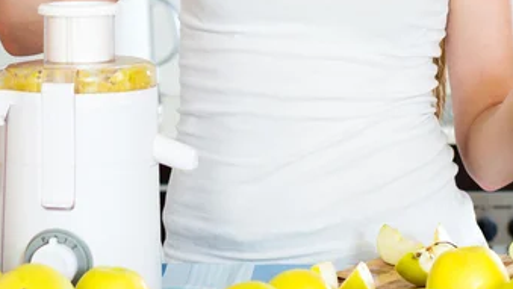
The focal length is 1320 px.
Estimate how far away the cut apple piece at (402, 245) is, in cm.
113.0
